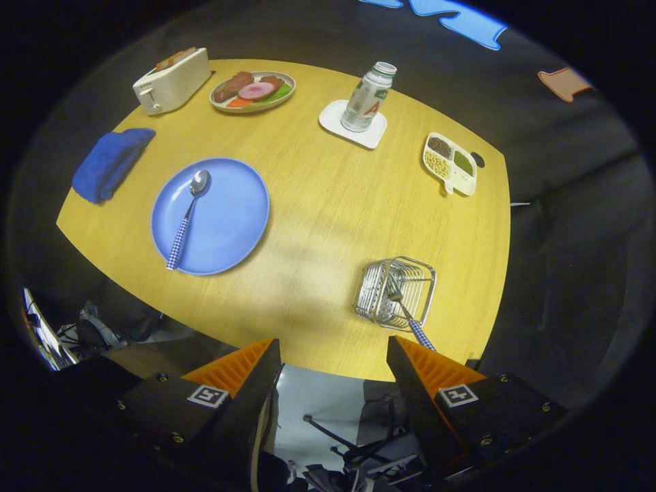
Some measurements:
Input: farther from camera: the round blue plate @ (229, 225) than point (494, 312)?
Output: No
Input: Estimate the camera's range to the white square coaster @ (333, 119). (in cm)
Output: 41.7 centimetres
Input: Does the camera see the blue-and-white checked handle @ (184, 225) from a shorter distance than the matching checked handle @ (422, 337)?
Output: No
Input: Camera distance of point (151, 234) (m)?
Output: 0.280 metres
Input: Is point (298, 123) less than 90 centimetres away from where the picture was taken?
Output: Yes
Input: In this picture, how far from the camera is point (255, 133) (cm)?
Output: 38.3 centimetres
